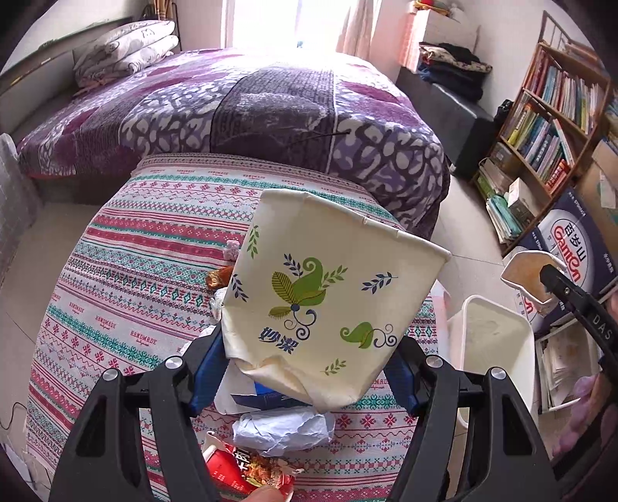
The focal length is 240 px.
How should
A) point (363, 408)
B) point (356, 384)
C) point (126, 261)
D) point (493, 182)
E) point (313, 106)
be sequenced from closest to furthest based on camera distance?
point (356, 384) → point (363, 408) → point (126, 261) → point (313, 106) → point (493, 182)

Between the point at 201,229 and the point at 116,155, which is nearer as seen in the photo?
the point at 201,229

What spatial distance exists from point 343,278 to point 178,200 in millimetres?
358

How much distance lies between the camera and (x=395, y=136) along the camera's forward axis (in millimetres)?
437

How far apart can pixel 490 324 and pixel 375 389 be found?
0.31 m

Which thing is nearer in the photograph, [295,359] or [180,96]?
[295,359]

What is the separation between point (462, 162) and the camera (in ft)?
3.21

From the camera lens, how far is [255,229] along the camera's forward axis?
97 millimetres

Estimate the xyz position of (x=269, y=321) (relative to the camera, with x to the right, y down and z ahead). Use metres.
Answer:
(-0.014, 0.026, 0.091)

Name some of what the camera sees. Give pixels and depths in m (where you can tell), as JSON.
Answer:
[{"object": "crumpled white paper", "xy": [281, 426], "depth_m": 0.168}, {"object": "red wrapper", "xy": [247, 474]}, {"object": "striped patterned cloth", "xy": [135, 270], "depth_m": 0.275}, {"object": "blue box", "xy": [266, 398], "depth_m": 0.186}, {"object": "crushed cream paper cup", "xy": [328, 301], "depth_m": 0.088}]

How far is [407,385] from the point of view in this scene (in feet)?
0.23

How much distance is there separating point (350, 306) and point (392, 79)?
258.5cm

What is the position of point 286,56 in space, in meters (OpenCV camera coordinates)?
(-0.095, -1.017, 0.897)

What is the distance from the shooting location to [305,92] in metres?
0.50

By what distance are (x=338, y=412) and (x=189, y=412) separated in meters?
0.21

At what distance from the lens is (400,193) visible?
47.6 centimetres

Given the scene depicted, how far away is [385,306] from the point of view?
0.272 ft

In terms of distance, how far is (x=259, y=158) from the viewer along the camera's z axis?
0.46 metres
